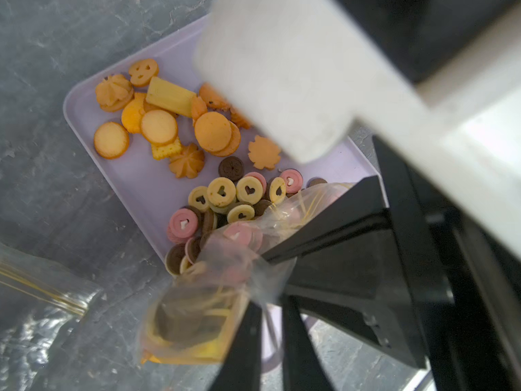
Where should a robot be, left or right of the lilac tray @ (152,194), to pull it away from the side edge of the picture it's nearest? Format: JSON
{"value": "right"}
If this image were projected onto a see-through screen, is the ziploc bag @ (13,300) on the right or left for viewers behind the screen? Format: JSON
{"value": "right"}
